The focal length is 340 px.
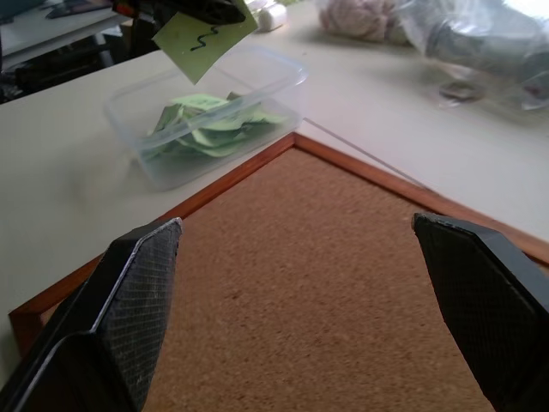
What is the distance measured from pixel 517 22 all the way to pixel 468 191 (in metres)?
0.198

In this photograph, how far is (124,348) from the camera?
6.2 cm

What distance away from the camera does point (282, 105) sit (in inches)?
14.50

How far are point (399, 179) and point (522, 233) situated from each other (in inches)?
3.68

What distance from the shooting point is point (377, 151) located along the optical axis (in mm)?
297

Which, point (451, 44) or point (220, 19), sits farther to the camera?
point (451, 44)

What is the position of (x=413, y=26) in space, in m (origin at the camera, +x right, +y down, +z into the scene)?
(0.174, -0.220, 0.407)

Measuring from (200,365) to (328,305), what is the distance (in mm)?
82

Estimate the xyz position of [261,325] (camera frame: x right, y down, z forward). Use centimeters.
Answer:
(-0.6, 7.2, 20.2)

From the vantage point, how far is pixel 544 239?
0.206 meters

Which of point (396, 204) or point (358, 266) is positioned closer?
point (358, 266)

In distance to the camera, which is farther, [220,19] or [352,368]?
[220,19]

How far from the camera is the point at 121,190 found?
315mm

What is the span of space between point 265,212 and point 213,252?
0.054 m

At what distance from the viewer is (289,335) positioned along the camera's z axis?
7.65 inches

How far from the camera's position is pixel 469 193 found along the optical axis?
24.6 centimetres

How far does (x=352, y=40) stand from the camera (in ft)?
1.610

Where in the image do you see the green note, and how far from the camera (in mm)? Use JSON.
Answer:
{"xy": [203, 32], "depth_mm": 281}
